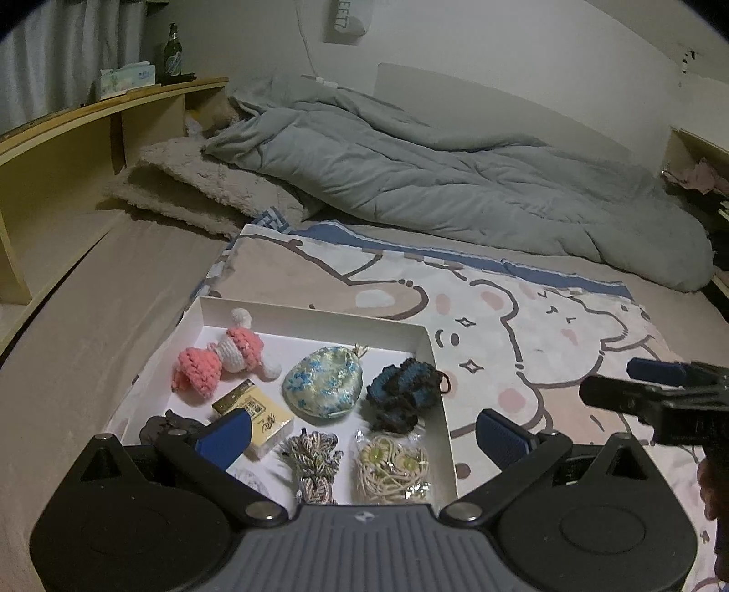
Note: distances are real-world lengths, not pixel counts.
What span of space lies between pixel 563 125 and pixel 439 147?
60.1 cm

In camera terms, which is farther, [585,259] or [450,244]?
[585,259]

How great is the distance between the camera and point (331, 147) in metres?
0.673

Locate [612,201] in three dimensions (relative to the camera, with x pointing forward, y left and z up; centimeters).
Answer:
(90.1, -87.8, 46.6)

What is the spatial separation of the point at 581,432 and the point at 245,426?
442 mm

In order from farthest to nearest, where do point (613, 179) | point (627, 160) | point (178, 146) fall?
point (627, 160) → point (613, 179) → point (178, 146)

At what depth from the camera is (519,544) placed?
0.154 ft

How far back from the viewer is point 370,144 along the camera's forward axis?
0.778 meters

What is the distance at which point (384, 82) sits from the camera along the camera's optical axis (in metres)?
0.958

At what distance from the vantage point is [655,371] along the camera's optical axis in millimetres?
193

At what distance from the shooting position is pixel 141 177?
593mm

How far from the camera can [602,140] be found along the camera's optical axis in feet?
3.231

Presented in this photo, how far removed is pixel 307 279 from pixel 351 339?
0.523 ft

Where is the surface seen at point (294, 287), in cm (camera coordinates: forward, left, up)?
(53.5, 11.2, 7.2)

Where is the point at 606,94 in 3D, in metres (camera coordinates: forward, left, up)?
(0.856, -0.991, 0.977)

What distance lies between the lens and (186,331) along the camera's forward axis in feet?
1.258

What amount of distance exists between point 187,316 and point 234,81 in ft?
3.572

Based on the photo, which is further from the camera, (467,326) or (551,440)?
(467,326)

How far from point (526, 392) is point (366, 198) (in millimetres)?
524

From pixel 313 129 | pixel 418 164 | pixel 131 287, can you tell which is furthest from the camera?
pixel 418 164

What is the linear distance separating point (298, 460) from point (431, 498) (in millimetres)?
138

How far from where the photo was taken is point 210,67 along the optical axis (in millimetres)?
872

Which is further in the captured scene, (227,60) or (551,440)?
(227,60)
